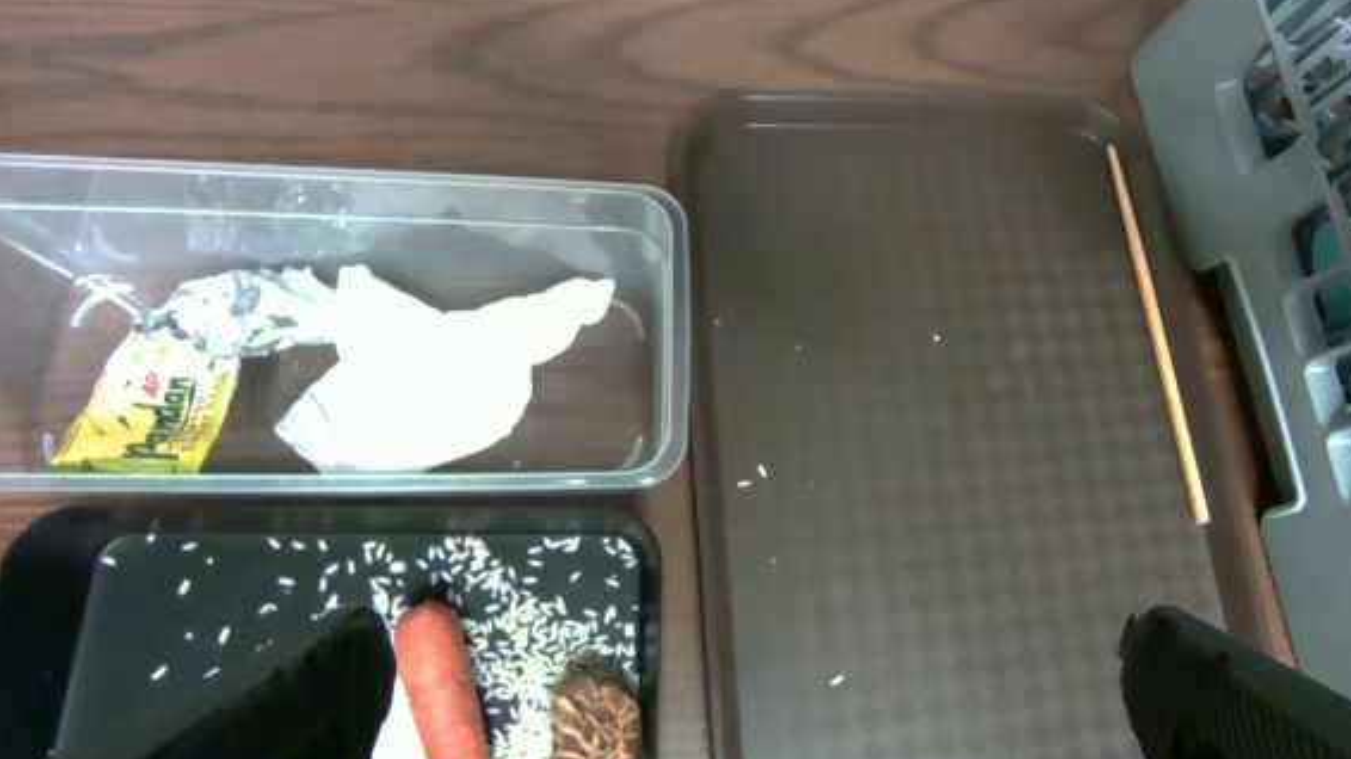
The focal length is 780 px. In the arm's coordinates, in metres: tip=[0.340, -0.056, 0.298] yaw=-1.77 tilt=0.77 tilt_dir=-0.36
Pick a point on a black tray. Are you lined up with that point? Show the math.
Black tray: at (944, 519)
Where the gripper would land, going straight down: (662, 625)
Error right in the picture ≈ 0.147 m
Error up in the picture ≈ 0.055 m
Picture right, in the arm's axes = (cos(yaw), sin(yaw)) = (cos(-1.77), sin(-1.77)) = (-0.198, -0.980)
Picture up, in the arm's axes = (-sin(yaw), cos(yaw)) = (0.980, -0.198)
Move = error right · picture right + error up · picture up = 0.147 · (-0.198, -0.980) + 0.055 · (0.980, -0.198) = (0.025, -0.155) m
Target = tip + move = (0.340, -0.056) + (0.025, -0.155) = (0.365, -0.211) m
Distance to move = √(0.025² + (-0.155)²) = 0.157 m
Lined up (within 0.02 m)? 0.157 ≥ 0.02, so no
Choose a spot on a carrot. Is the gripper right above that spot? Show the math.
Carrot: at (430, 636)
Where the gripper would land, going straight down: (662, 625)
Error right in the picture ≈ -0.103 m
Error up in the picture ≈ -0.005 m
Picture right, in the arm's axes = (cos(yaw), sin(yaw)) = (cos(-1.77), sin(-1.77)) = (-0.198, -0.980)
Picture up, in the arm's axes = (-sin(yaw), cos(yaw)) = (0.980, -0.198)
Move = error right · picture right + error up · picture up = -0.103 · (-0.198, -0.980) + (-0.005) · (0.980, -0.198) = (0.015, 0.102) m
Target = tip + move = (0.340, -0.056) + (0.015, 0.102) = (0.355, 0.046) m
Distance to move = √(0.015² + 0.102²) = 0.103 m
Lined up (within 0.02 m)? 0.103 ≥ 0.02, so no
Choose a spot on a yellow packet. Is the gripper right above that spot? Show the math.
Yellow packet: at (149, 423)
Where the gripper would land, going straight down: (662, 625)
Error right in the picture ≈ -0.224 m
Error up in the picture ≈ 0.079 m
Picture right, in the arm's axes = (cos(yaw), sin(yaw)) = (cos(-1.77), sin(-1.77)) = (-0.198, -0.980)
Picture up, in the arm's axes = (-sin(yaw), cos(yaw)) = (0.980, -0.198)
Move = error right · picture right + error up · picture up = -0.224 · (-0.198, -0.980) + 0.079 · (0.980, -0.198) = (0.122, 0.204) m
Target = tip + move = (0.340, -0.056) + (0.122, 0.204) = (0.462, 0.148) m
Distance to move = √(0.122² + 0.204²) = 0.238 m
Lined up (within 0.02 m)? 0.238 ≥ 0.02, so no
